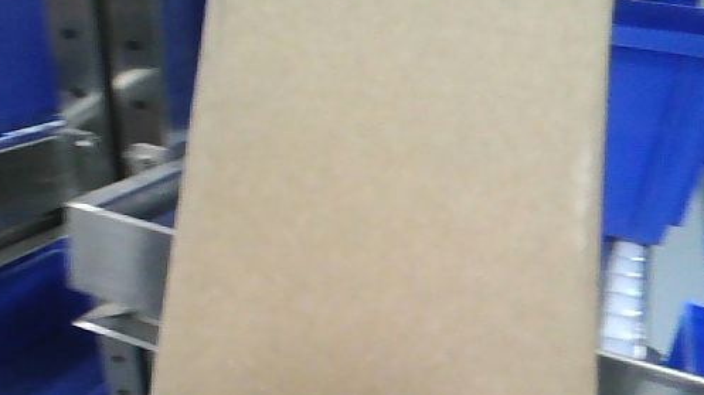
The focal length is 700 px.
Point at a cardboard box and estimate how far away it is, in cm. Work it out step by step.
Pixel: (383, 265)
Endpoints: (169, 270), (598, 288)
Span in the image = √((598 - 169)² + (288 - 270)²) = 429 px
Real span ≈ 4.9 cm
Distance from the camera = focal length · real span / span in the image = 700 · 4.9 / 429 = 8.0 cm
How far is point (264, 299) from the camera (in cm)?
8.1
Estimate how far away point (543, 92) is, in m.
0.082
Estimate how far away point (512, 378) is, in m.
0.078
